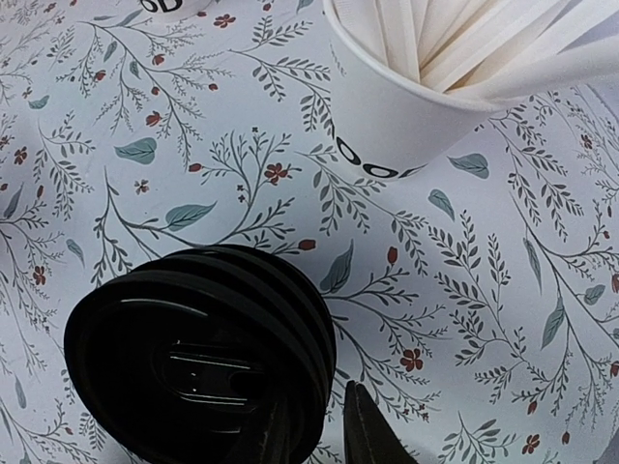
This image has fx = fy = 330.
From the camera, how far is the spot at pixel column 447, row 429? 6.6 inches
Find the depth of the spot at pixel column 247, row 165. 7.7 inches
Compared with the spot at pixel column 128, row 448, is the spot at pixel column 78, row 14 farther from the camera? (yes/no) yes
